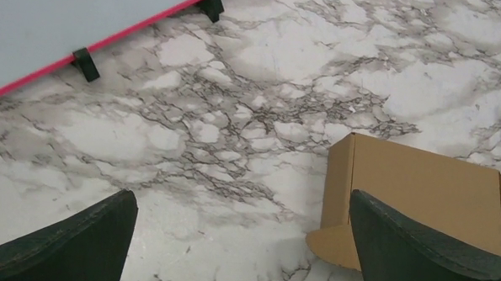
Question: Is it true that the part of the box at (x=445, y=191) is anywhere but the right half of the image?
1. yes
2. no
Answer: 2. no

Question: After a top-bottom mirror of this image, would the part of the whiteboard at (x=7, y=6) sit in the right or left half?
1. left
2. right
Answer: 1. left

